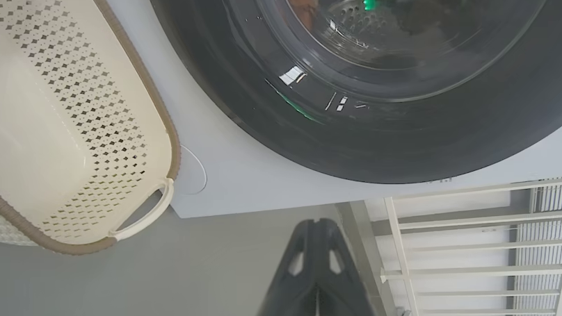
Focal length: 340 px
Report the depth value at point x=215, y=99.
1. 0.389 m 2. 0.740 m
1

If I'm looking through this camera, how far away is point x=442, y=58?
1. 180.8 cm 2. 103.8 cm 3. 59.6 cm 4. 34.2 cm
4

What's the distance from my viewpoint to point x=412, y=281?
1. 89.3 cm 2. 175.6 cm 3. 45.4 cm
2

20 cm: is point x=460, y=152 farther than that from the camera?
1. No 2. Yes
2

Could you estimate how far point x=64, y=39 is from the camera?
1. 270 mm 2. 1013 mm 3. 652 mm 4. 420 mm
4

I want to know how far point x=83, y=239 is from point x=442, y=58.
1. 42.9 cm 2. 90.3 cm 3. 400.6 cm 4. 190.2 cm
1

